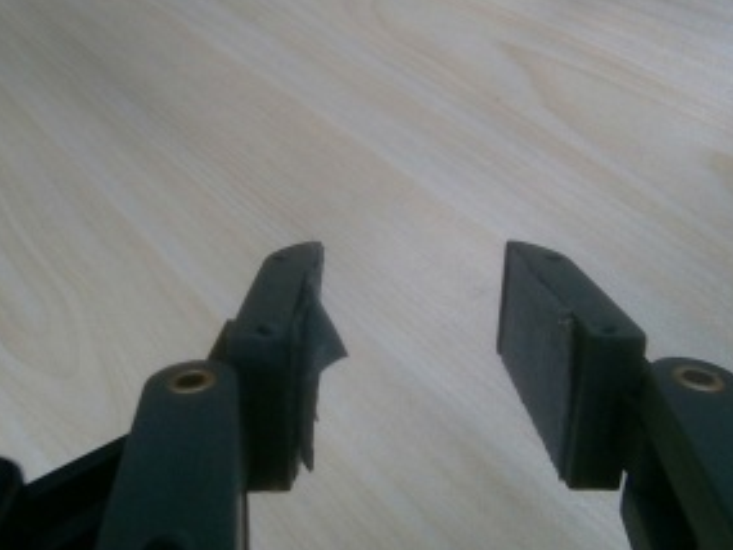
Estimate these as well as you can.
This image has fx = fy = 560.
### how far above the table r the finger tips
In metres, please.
0.058 m.

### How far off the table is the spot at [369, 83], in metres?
0.000 m.

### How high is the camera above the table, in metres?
0.158 m.

